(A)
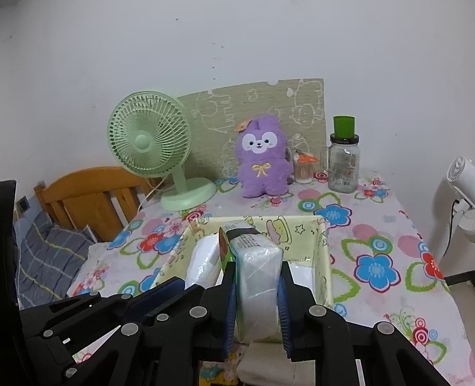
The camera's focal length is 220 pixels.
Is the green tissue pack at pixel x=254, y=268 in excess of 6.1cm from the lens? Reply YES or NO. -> YES.
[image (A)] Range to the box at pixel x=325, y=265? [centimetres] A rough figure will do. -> 21
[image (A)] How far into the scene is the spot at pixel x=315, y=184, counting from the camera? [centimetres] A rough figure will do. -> 57
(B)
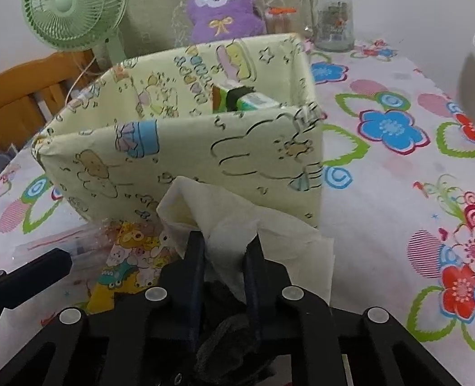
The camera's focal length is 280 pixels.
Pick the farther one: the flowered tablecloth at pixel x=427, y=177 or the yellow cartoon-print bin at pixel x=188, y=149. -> flowered tablecloth
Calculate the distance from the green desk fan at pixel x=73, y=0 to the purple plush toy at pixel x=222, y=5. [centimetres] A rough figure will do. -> 27
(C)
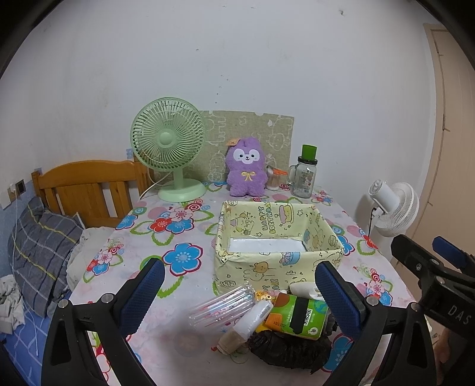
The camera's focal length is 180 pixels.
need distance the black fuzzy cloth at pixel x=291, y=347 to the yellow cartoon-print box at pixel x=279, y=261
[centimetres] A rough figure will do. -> 12
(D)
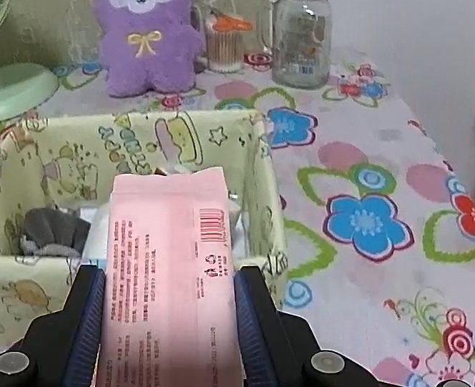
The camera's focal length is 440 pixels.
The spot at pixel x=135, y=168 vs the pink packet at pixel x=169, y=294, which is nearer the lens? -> pink packet at pixel x=169, y=294
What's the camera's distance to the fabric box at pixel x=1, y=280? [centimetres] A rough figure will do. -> 20
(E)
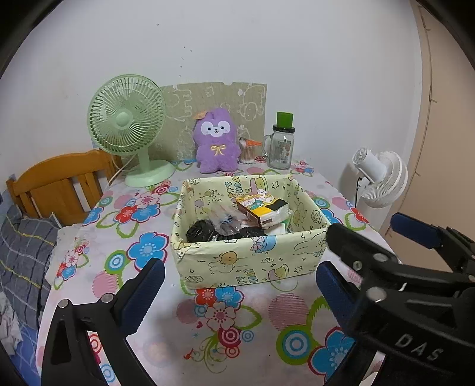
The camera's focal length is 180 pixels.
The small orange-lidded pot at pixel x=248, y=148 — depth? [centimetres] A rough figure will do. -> 58
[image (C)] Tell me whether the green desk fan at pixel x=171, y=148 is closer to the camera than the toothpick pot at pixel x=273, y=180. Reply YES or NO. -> YES.
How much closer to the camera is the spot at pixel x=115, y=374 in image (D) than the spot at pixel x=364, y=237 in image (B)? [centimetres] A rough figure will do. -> 7
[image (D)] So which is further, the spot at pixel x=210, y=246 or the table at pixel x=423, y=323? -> table at pixel x=423, y=323
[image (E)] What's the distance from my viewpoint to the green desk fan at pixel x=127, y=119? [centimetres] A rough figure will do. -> 33
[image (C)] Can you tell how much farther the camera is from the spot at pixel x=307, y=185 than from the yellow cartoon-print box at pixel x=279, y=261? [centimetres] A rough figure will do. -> 37
